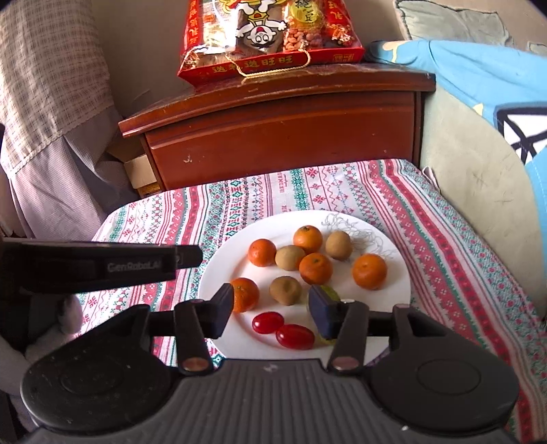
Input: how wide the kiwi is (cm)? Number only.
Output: 3.0
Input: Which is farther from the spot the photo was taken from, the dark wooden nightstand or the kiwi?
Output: dark wooden nightstand
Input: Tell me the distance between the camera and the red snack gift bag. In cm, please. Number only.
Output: 40.4
